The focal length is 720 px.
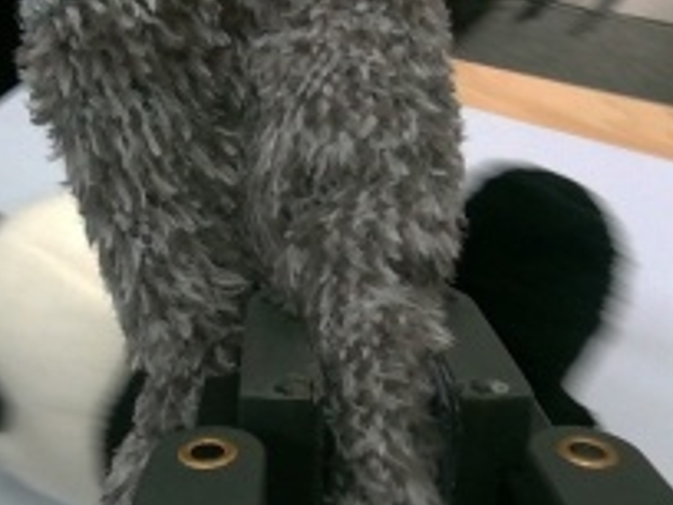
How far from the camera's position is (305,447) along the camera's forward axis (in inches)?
2.96

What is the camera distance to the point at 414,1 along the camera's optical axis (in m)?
0.10

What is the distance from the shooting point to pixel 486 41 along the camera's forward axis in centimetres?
167.2

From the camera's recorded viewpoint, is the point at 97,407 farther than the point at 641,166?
No

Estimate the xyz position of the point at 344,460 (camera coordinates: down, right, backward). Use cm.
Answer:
(2.3, 0.1, -8.0)

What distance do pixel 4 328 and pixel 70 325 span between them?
0.087ft

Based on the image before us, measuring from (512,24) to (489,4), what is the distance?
0.11 metres

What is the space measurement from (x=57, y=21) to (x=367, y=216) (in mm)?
47

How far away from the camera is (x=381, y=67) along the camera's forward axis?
9.5 centimetres

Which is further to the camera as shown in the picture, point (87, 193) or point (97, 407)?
point (97, 407)

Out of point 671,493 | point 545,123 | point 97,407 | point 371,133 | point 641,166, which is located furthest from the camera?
point 545,123

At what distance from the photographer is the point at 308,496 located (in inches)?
2.97

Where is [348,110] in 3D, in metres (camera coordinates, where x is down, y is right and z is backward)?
(-0.018, 0.001, -0.093)

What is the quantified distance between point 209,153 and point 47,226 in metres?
0.16

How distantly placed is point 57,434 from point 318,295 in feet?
0.59

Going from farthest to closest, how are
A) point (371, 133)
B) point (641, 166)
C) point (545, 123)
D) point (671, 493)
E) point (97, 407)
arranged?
1. point (545, 123)
2. point (641, 166)
3. point (97, 407)
4. point (371, 133)
5. point (671, 493)

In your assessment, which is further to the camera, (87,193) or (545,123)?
(545,123)

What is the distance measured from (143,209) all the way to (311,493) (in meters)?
0.04

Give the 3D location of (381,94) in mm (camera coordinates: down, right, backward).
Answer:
(-20, 6, -94)

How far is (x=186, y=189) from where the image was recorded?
0.327 feet

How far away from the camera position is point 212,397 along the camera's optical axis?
8.7 cm

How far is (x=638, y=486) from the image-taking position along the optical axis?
0.220 feet

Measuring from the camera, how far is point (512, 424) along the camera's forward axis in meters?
0.08
